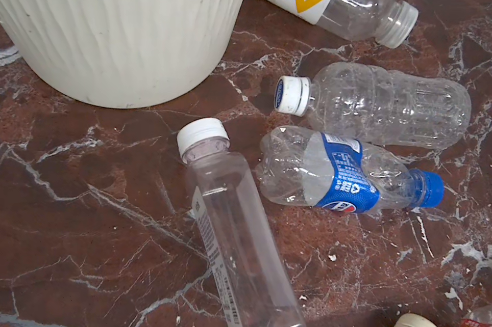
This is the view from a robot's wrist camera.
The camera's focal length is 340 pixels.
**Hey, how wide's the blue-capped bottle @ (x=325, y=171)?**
Close to 0.060 m.

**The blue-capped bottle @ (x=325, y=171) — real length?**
Approximately 0.159 m.

